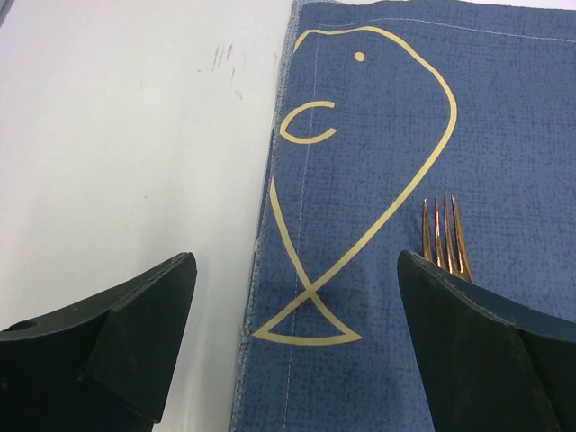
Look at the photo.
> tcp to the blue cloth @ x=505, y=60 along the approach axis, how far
About 14.8 centimeters
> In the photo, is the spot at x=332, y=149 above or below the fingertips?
Above
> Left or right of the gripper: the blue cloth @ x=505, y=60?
Right
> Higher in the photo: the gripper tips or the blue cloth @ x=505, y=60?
The blue cloth @ x=505, y=60
